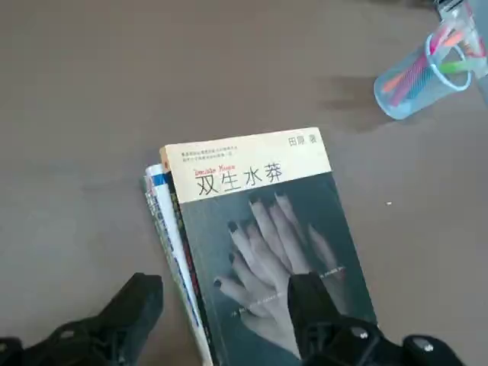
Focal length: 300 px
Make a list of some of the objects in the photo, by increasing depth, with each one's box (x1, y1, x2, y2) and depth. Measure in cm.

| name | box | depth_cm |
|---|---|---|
| white and blue book | [145, 164, 212, 365] | 24.5 |
| book with hand cover | [161, 128, 376, 366] | 26.6 |
| pink pen | [430, 21, 454, 54] | 38.9 |
| orange pen | [442, 30, 464, 47] | 39.3 |
| green pen | [438, 58, 486, 74] | 41.1 |
| blue mesh pen holder | [374, 34, 471, 120] | 41.5 |
| pink pen | [390, 54, 428, 107] | 41.7 |
| orange pen | [382, 70, 406, 93] | 45.4 |

